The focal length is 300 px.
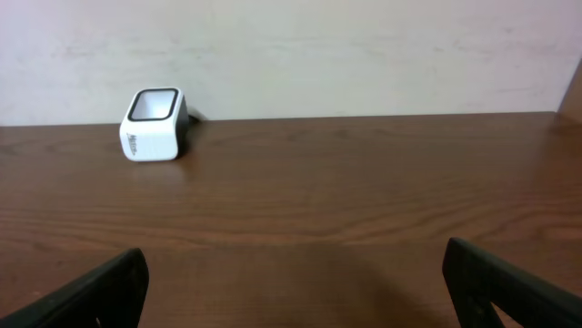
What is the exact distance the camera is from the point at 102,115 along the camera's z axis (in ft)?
2.04

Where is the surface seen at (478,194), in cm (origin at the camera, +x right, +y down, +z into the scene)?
(25.2, 4.2, 38.7)

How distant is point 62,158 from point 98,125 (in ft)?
0.46

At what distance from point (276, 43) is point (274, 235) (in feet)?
1.23

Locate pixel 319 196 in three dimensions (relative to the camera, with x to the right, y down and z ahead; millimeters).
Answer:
(42, 45, 395)

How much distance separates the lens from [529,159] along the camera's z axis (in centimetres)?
45.6

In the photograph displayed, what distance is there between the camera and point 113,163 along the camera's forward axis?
484 mm

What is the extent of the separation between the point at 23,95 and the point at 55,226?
1.361 feet

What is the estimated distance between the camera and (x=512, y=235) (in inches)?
12.74

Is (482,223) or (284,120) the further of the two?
(284,120)

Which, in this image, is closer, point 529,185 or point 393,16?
point 529,185

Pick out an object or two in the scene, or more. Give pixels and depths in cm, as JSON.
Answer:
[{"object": "plain white wall", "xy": [365, 55], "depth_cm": 56.1}]

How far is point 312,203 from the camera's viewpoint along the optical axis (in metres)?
0.38

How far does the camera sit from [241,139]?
0.55 m

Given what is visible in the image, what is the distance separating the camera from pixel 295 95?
600mm

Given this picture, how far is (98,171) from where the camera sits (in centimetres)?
46.6

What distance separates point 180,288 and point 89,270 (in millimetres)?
104

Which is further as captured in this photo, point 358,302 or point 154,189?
point 154,189
